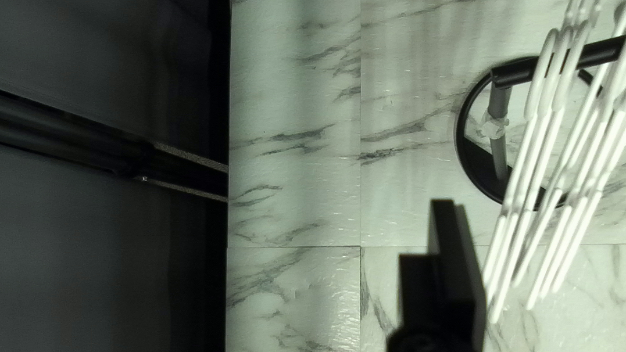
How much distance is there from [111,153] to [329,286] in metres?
0.28

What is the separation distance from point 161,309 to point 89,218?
0.17 metres

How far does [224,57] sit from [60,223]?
309 millimetres

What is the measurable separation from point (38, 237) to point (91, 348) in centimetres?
13.6

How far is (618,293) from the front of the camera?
0.60 meters

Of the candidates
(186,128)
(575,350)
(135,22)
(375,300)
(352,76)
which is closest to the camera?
(575,350)

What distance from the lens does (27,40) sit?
0.63m

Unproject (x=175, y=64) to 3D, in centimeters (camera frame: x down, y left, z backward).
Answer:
(-14.3, 17.6, -87.3)

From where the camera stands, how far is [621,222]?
1.990 feet

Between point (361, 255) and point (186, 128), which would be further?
point (186, 128)

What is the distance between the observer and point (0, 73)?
59.7 centimetres

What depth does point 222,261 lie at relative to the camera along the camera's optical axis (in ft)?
2.57

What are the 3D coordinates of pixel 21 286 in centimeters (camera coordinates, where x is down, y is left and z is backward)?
(10.2, 26.5, -60.6)

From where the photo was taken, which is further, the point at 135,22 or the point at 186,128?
the point at 186,128

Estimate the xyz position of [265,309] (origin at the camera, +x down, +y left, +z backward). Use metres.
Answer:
(0.150, 0.052, -0.710)

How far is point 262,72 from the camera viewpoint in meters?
0.76

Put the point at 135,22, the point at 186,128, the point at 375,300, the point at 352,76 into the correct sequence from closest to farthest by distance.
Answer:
1. the point at 375,300
2. the point at 352,76
3. the point at 135,22
4. the point at 186,128

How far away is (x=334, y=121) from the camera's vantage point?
722mm

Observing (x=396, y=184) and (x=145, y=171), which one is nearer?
(x=396, y=184)

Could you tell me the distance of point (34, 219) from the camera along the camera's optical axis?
62.9 cm

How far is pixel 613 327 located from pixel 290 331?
338 millimetres

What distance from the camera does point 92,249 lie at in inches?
27.59
